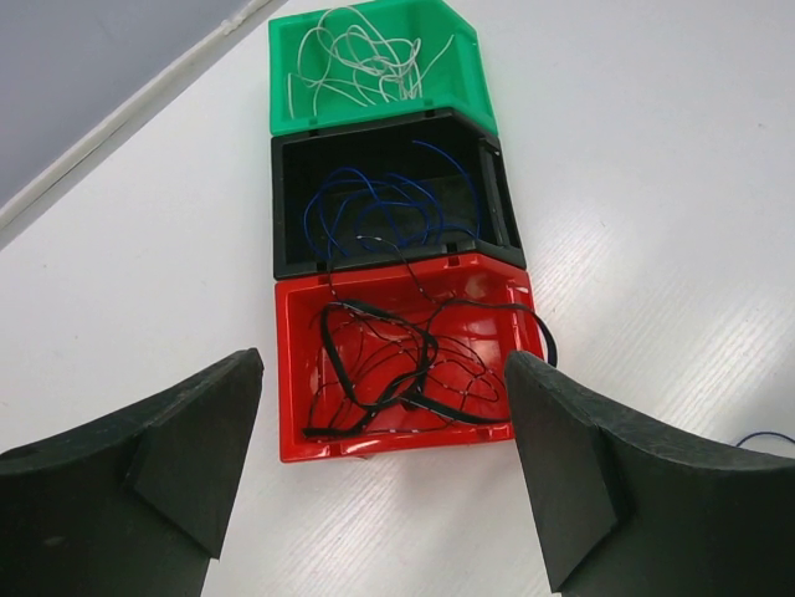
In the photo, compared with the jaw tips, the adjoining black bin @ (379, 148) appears higher.
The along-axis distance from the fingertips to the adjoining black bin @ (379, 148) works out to 259 mm.
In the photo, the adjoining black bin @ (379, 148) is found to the left of the gripper.
